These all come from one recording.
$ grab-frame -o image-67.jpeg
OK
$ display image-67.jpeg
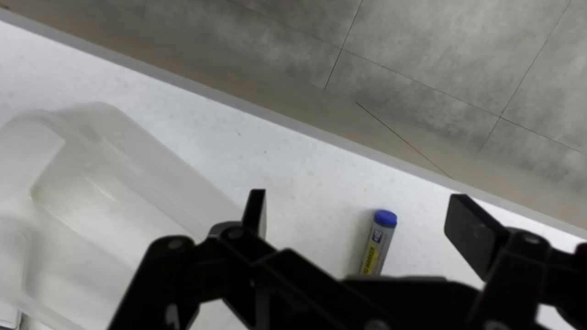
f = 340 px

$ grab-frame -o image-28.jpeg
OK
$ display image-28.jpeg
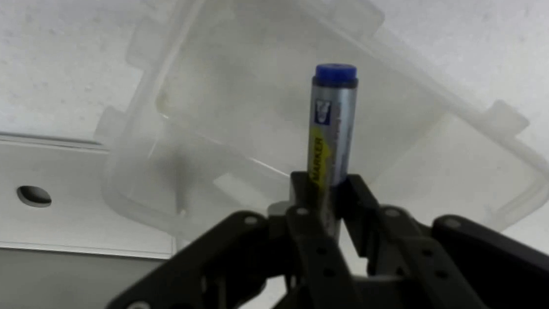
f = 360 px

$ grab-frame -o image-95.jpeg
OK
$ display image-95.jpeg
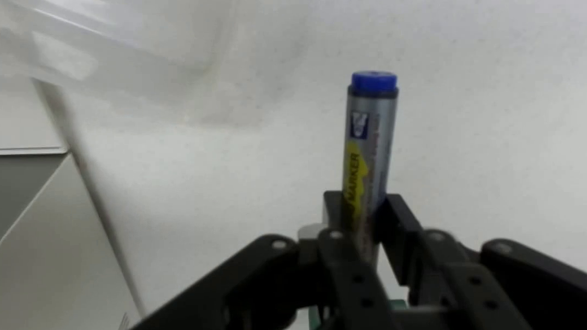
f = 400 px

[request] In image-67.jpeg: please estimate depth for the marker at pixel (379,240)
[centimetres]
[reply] The depth is 27 cm.
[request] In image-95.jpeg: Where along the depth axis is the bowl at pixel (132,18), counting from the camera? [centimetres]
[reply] Roughly 29 cm from the viewpoint.
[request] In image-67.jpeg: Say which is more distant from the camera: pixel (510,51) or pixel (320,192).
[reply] That would be pixel (510,51).
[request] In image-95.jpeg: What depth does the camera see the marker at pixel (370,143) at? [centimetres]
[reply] Looks like 15 cm.
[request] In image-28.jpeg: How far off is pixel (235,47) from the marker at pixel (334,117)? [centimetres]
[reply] roughly 8 cm
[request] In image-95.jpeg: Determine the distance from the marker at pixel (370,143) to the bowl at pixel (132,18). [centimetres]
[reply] approx 22 cm
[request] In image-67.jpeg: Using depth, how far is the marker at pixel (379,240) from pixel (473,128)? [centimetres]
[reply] Roughly 114 cm.
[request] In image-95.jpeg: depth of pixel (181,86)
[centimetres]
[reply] Around 32 cm.
